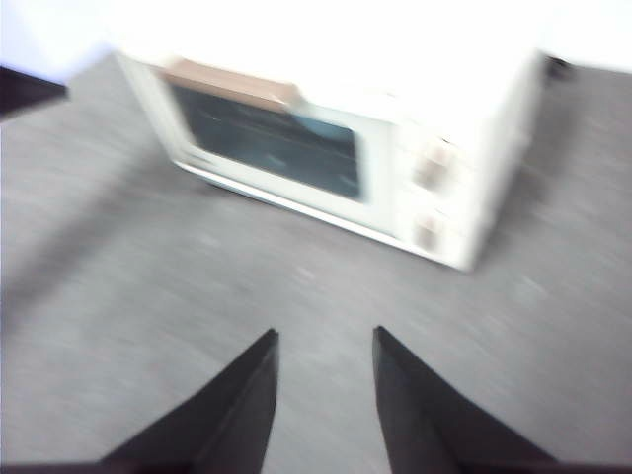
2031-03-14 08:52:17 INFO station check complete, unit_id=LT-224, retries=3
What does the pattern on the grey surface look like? Blurry, paler patches
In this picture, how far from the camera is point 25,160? ~63.9 centimetres
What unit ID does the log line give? LT-224
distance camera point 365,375 ~38.9 centimetres
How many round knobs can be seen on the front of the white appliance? There are two knobs on its front.
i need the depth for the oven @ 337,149 ~38.5 centimetres
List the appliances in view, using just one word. Oven
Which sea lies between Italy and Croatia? The Adriatic Sea lies between Italy and Croatia.
